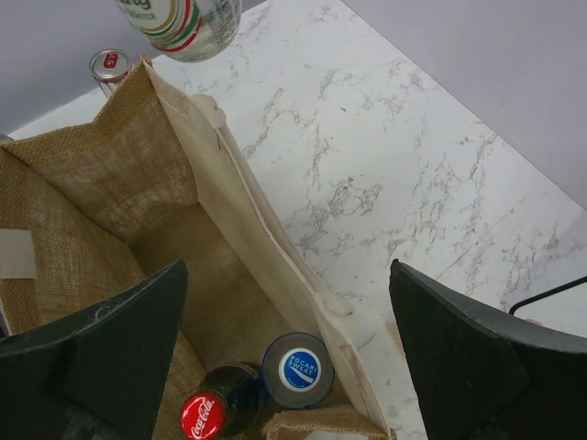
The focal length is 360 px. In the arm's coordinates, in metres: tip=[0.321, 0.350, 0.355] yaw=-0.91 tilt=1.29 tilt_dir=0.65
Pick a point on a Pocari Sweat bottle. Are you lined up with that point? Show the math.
Pocari Sweat bottle: pixel (298, 368)
Going straight down, the gripper lands at: (282, 346)
Gap right in the picture ≈ 0.009 m
Gap up in the picture ≈ -0.034 m
Picture right, in the arm's axes = (cos(yaw), sin(yaw)) = (cos(-0.91), sin(-0.91)) = (0.614, -0.790)
Picture up, in the arm's axes = (-sin(yaw), cos(yaw)) = (0.790, 0.614)
Move = gap right · picture right + gap up · picture up = 0.009 · (0.614, -0.790) + (-0.034) · (0.790, 0.614) = (-0.021, -0.028) m
Target = tip + move = (0.321, 0.350) + (-0.021, -0.028) = (0.300, 0.322) m
Length of the move = √((-0.021)² + (-0.028)²) = 0.035 m
Lined up (within 0.02 m)? 0.035 ≥ 0.02, so no
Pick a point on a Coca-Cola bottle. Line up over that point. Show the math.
Coca-Cola bottle: pixel (206, 413)
Going straight down, the gripper lands at: (282, 346)
Gap right in the picture ≈ -0.046 m
Gap up in the picture ≈ -0.059 m
Picture right, in the arm's axes = (cos(yaw), sin(yaw)) = (cos(-0.91), sin(-0.91)) = (0.614, -0.790)
Picture up, in the arm's axes = (-sin(yaw), cos(yaw)) = (0.790, 0.614)
Move = gap right · picture right + gap up · picture up = -0.046 · (0.614, -0.790) + (-0.059) · (0.790, 0.614) = (-0.075, 0.000) m
Target = tip + move = (0.321, 0.350) + (-0.075, 0.000) = (0.246, 0.350) m
Length of the move = √((-0.075)² + 0.000²) = 0.075 m
Lined up before the move (within 0.02 m)? 0.075 ≥ 0.02, so no
